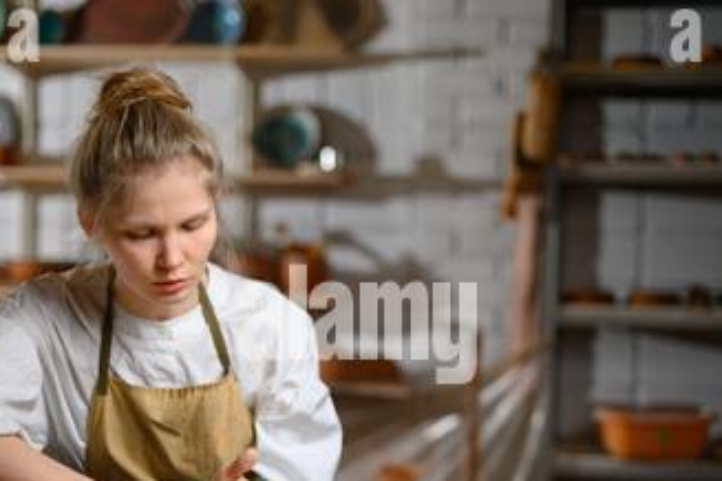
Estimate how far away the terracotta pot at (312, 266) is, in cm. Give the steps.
Edges: (307, 242), (307, 291)
True size: about 16.3 cm
Apparent size = 291 - 242 = 49 px
Focal length: about 1230 px
Depth = focal length * true size / apparent size = 1230 * 16.3 / 49 = 409.2 cm
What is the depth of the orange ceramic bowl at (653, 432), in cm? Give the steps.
Edges: (599, 432), (710, 432)
True size: about 33.9 cm
Apparent size = 710 - 599 = 111 px
Depth = focal length * true size / apparent size = 1230 * 33.9 / 111 = 375.6 cm
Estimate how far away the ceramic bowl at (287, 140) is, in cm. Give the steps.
Edges: (252, 136), (322, 136)
True size: about 24.1 cm
Apparent size = 322 - 252 = 70 px
Depth = focal length * true size / apparent size = 1230 * 24.1 / 70 = 423.5 cm
